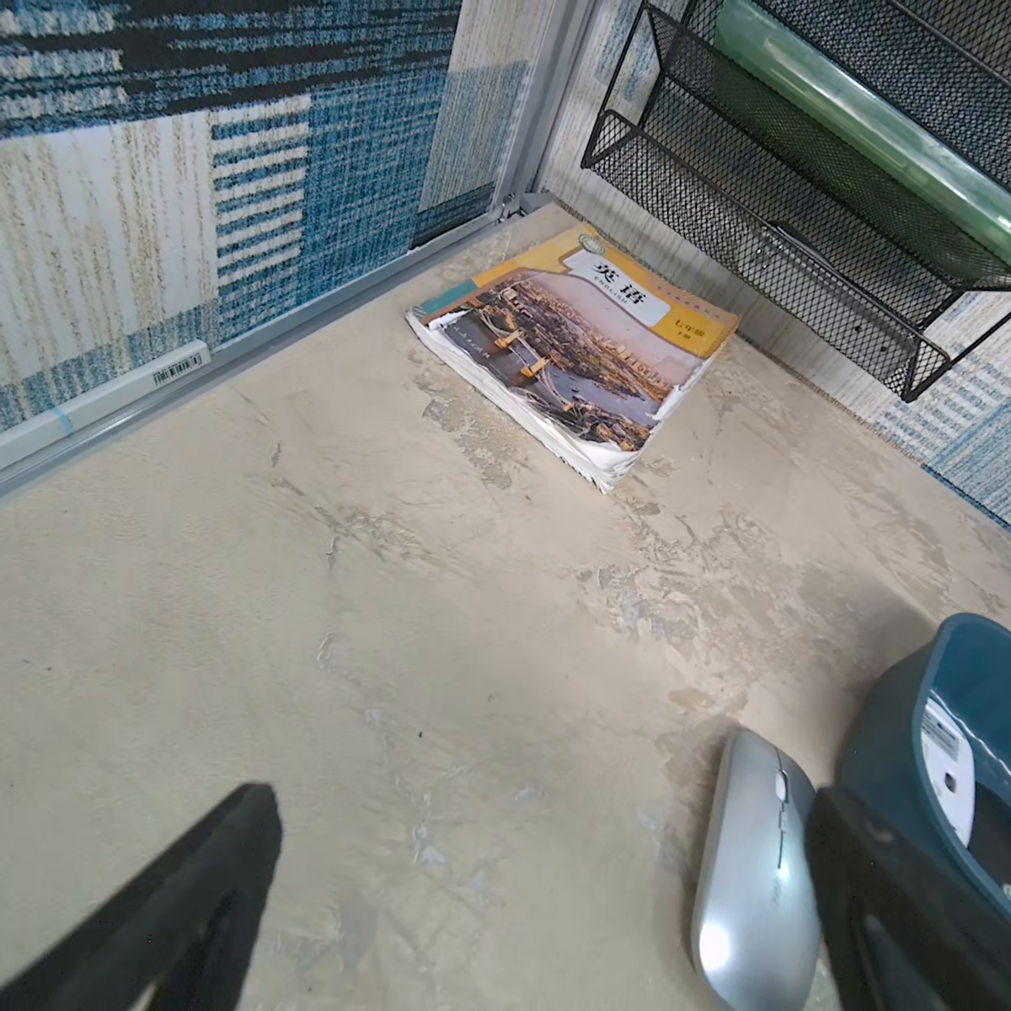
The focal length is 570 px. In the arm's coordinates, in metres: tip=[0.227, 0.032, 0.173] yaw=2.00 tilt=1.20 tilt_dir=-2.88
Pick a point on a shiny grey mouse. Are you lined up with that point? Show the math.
Shiny grey mouse: at (753, 935)
Going straight down, the gripper lands at: (385, 914)
Offset right in the picture ≈ 0.142 m
Offset up in the picture ≈ -0.005 m
Picture right, in the arm's axes = (cos(yaw), sin(yaw)) = (cos(2.00), sin(2.00)) = (-0.416, 0.909)
Picture up, in the arm's axes = (-sin(yaw), cos(yaw)) = (-0.909, -0.416)
Move = offset right × picture right + offset up × picture up = 0.142 × (-0.416, 0.909) + (-0.005) × (-0.909, -0.416) = (-0.055, 0.131) m
Goal = tip + move = (0.227, 0.032) + (-0.055, 0.131) = (0.172, 0.163) m
Length of the move = √((-0.055)² + 0.131²) = 0.142 m
Lined up (within 0.02 m)? 0.142 ≥ 0.02, so no
